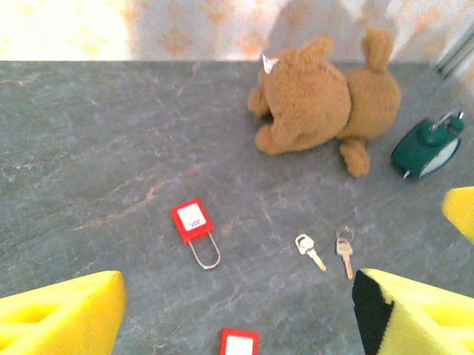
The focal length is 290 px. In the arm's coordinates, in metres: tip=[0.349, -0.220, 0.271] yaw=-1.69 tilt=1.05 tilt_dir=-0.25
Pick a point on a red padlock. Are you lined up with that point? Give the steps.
Red padlock: at (194, 221)
Spot straight below the gripper: (189, 343)
Error right in the image ≈ -0.007 m
Error up in the image ≈ 0.130 m
Image right, in the arm's axes = (cos(yaw), sin(yaw)) = (cos(-1.69), sin(-1.69)) = (-0.119, -0.993)
Image up, in the arm's axes = (-sin(yaw), cos(yaw)) = (0.993, -0.119)
Move = error right × image right + error up × image up = -0.007 × (-0.119, -0.993) + 0.130 × (0.993, -0.119) = (0.130, -0.009) m
Target = tip + move = (0.349, -0.220) + (0.130, -0.009) = (0.479, -0.229) m
Distance to move = √(0.130² + (-0.009)²) = 0.130 m
Lined up (within 0.02 m)? 0.130 ≥ 0.02, so no
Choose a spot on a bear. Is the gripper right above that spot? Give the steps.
Bear: at (318, 103)
Spot straight below the gripper: (189, 343)
Error right in the image ≈ 0.136 m
Error up in the image ≈ 0.262 m
Image right, in the arm's axes = (cos(yaw), sin(yaw)) = (cos(-1.69), sin(-1.69)) = (-0.119, -0.993)
Image up, in the arm's axes = (-sin(yaw), cos(yaw)) = (0.993, -0.119)
Move = error right × image right + error up × image up = 0.136 × (-0.119, -0.993) + 0.262 × (0.993, -0.119) = (0.244, -0.166) m
Target = tip + move = (0.349, -0.220) + (0.244, -0.166) = (0.593, -0.386) m
Distance to move = √(0.244² + (-0.166)²) = 0.295 m
Lined up (within 0.02 m)? 0.295 ≥ 0.02, so no
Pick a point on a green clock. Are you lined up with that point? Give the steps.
Green clock: at (428, 144)
Spot straight below the gripper: (189, 343)
Error right in the image ≈ 0.320 m
Error up in the image ≈ 0.250 m
Image right, in the arm's axes = (cos(yaw), sin(yaw)) = (cos(-1.69), sin(-1.69)) = (-0.119, -0.993)
Image up, in the arm's axes = (-sin(yaw), cos(yaw)) = (0.993, -0.119)
Move = error right × image right + error up × image up = 0.320 × (-0.119, -0.993) + 0.250 × (0.993, -0.119) = (0.210, -0.348) m
Target = tip + move = (0.349, -0.220) + (0.210, -0.348) = (0.559, -0.568) m
Distance to move = √(0.210² + (-0.348)²) = 0.406 m
Lined up (within 0.02 m)? 0.406 ≥ 0.02, so no
